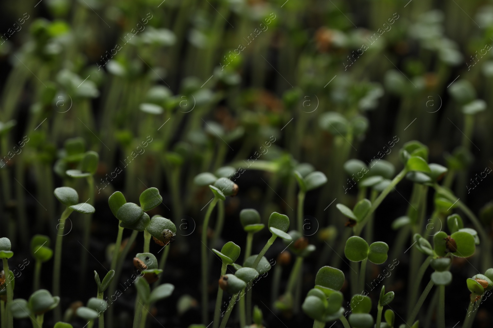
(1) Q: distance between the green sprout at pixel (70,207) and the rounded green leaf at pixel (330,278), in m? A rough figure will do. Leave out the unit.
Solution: 0.05
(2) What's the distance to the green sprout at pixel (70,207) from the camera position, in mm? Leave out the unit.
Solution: 143
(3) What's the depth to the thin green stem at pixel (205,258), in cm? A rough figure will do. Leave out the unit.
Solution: 17
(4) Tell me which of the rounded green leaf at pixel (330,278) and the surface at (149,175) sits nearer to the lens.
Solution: rounded green leaf at pixel (330,278)
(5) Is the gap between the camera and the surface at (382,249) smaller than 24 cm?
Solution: Yep.
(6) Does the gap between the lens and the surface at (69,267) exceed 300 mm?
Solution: Nope.
